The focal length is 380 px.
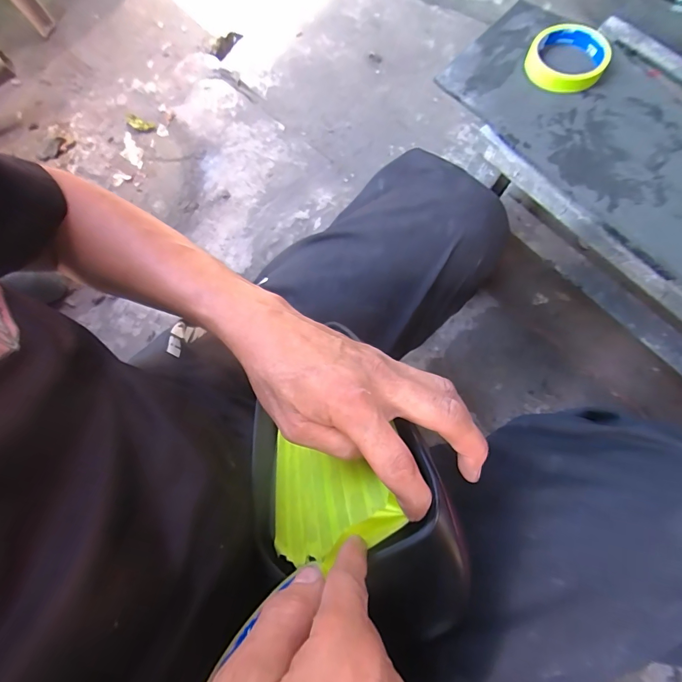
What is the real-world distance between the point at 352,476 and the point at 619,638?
206mm

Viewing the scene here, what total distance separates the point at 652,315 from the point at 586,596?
1.743 feet

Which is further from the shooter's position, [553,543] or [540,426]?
[540,426]

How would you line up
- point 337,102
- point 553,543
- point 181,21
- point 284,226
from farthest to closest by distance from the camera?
point 181,21, point 337,102, point 284,226, point 553,543

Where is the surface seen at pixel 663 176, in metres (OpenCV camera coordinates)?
(0.352, -0.179, 0.412)

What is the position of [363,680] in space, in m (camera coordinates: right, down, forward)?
(0.008, 0.119, 0.132)

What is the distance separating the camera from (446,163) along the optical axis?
0.373 metres

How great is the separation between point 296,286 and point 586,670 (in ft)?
1.219

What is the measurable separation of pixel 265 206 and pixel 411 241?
0.574 m

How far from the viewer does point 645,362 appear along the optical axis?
2.258ft

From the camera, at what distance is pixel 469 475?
230mm

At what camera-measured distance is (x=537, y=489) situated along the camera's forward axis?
0.946ft

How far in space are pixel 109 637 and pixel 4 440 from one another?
0.097 m

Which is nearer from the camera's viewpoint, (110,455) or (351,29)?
(110,455)

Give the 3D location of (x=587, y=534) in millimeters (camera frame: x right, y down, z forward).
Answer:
(169, 133, 258)

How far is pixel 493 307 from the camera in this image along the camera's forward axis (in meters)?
0.731

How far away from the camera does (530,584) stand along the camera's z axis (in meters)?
0.262

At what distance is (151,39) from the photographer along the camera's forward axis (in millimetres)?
1049

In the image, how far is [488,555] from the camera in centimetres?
27.8

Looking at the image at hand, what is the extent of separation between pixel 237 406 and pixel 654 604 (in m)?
0.339

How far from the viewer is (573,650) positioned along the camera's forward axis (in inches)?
10.14

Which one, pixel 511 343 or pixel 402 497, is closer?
pixel 402 497

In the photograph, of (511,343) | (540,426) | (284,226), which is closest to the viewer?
(540,426)
